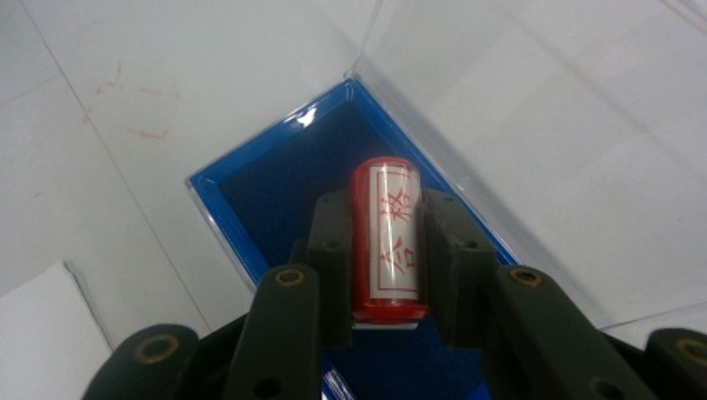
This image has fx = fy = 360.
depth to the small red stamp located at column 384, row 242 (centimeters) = 8.9
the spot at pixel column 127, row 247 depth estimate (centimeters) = 15.3
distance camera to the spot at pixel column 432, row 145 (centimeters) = 16.6
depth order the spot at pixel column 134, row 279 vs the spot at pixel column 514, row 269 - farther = spot at pixel column 134, row 279
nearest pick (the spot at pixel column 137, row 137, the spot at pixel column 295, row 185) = spot at pixel column 295, row 185
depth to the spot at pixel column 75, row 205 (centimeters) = 15.9
